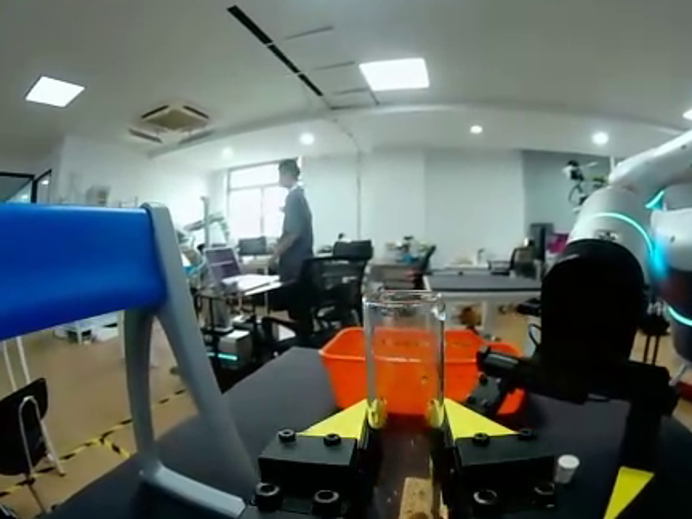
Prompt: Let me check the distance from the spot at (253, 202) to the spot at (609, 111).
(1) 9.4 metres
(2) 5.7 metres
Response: (2) 5.7 metres

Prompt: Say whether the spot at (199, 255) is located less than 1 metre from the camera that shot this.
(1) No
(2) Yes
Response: (1) No

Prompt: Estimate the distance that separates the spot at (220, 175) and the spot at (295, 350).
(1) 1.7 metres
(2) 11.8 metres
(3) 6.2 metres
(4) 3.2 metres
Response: (3) 6.2 metres

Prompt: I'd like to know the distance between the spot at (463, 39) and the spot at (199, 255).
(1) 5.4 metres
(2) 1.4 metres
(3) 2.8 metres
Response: (3) 2.8 metres

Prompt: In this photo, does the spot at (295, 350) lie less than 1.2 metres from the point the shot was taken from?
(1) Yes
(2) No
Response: (1) Yes

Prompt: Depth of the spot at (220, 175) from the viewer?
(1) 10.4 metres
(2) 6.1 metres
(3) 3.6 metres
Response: (2) 6.1 metres

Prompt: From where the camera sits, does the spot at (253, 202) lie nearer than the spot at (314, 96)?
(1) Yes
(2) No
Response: (2) No

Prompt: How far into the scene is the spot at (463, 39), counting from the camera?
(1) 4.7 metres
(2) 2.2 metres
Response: (2) 2.2 metres

